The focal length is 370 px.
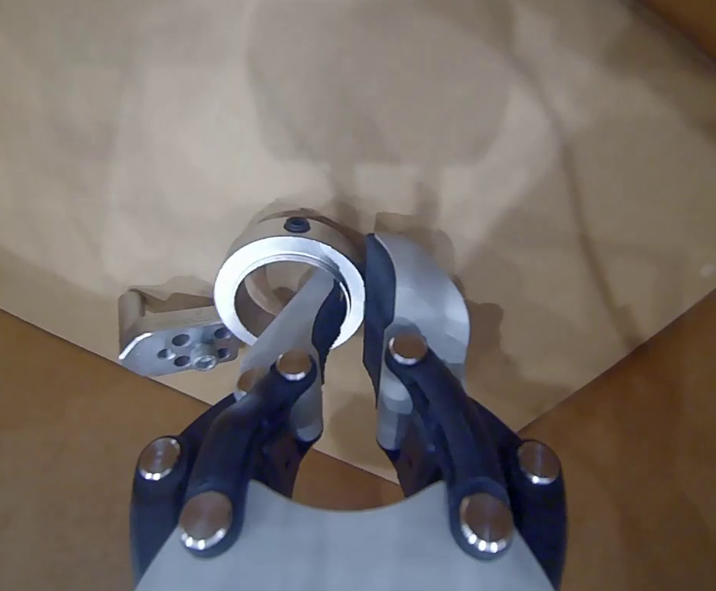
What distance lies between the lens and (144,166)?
121 mm

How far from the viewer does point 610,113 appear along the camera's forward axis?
93 millimetres

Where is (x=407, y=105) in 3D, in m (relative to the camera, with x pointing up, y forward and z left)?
(0.053, 0.099, -0.013)

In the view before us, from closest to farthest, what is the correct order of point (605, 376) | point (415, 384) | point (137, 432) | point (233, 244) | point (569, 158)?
point (415, 384), point (569, 158), point (233, 244), point (605, 376), point (137, 432)

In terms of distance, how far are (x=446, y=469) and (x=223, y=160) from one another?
0.107 meters

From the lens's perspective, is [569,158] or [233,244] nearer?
[569,158]

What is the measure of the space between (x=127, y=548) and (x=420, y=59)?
19.9 centimetres

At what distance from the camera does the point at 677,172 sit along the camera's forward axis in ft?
0.326

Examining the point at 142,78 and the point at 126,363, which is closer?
the point at 142,78

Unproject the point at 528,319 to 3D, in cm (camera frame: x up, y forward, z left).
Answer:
(-0.9, 13.7, -6.3)

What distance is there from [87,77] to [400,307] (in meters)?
0.119

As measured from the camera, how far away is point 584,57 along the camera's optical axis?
87mm

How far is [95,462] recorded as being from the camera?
6.16 inches

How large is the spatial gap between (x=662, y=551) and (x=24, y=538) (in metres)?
0.211

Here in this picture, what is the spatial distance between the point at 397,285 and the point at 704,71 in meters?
0.099

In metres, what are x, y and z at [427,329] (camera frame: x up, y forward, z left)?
(-0.008, 0.087, -0.015)

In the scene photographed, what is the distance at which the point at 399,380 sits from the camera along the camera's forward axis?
0.081 meters

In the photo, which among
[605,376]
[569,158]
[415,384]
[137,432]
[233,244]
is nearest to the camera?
[415,384]

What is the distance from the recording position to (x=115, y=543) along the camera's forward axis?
142mm

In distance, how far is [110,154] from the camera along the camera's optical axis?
120 mm

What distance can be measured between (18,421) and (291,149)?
0.532ft

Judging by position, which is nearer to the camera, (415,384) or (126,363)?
(415,384)

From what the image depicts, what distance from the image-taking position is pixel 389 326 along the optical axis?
0.087 m
